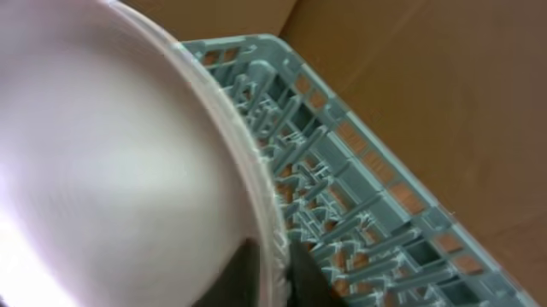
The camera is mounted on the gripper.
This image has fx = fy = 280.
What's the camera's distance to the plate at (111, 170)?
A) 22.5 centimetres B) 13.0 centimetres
B
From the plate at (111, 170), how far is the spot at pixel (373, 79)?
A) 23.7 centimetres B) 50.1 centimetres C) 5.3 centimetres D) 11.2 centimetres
B
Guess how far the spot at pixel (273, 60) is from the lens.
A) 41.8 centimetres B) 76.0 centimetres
A
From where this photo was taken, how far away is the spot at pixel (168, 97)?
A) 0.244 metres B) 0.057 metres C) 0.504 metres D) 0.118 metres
D
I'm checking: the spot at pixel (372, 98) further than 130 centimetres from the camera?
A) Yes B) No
B
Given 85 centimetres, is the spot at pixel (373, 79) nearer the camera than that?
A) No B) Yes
B
